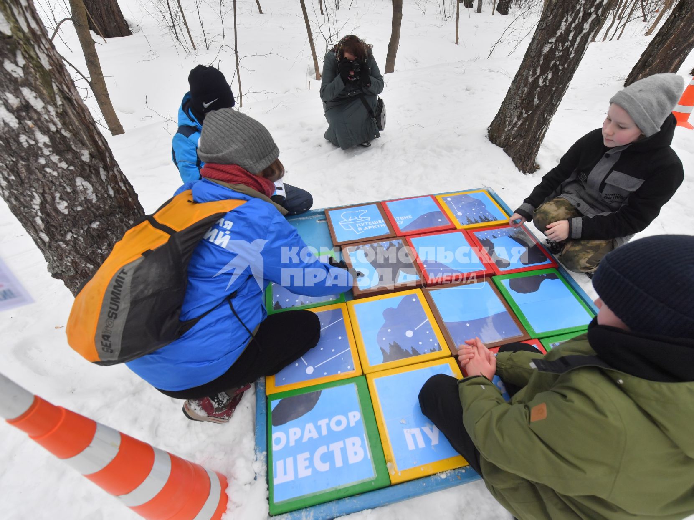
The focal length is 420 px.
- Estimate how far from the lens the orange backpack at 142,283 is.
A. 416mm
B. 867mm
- B
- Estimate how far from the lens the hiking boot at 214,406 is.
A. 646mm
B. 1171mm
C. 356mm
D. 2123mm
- B
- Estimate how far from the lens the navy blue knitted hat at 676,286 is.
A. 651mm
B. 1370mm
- A
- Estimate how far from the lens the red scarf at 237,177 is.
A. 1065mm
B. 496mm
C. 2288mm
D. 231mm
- A
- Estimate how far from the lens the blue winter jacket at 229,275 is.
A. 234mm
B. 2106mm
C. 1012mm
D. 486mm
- C
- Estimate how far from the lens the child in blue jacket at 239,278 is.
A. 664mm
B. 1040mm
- B
